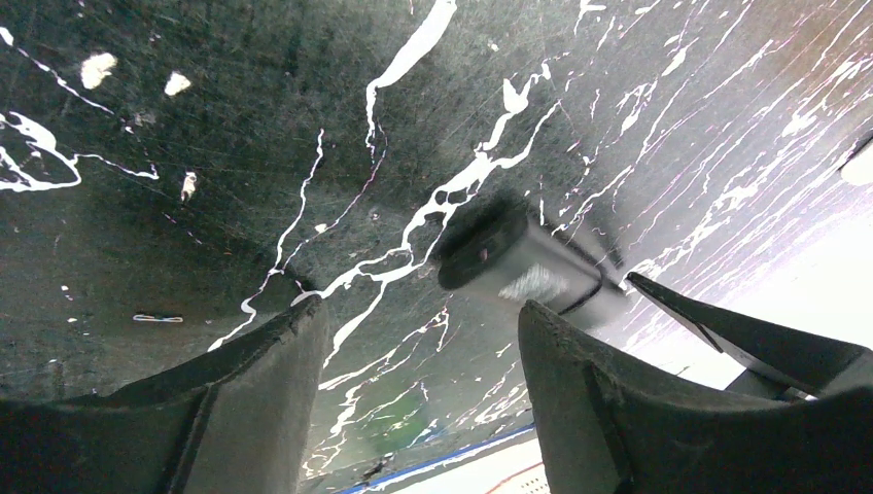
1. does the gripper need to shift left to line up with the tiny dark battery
no
